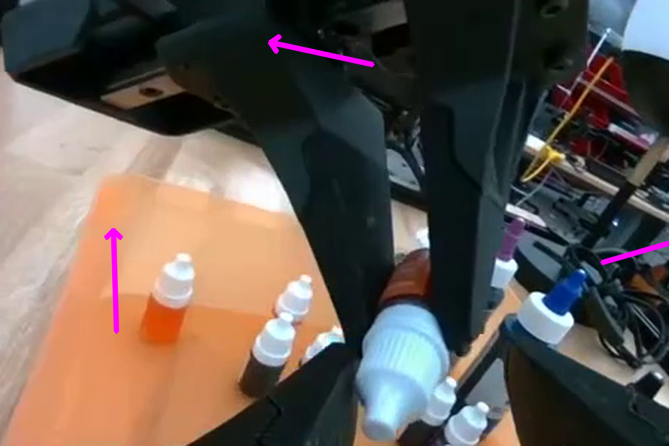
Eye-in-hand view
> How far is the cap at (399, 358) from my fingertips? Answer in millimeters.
About 20 mm.
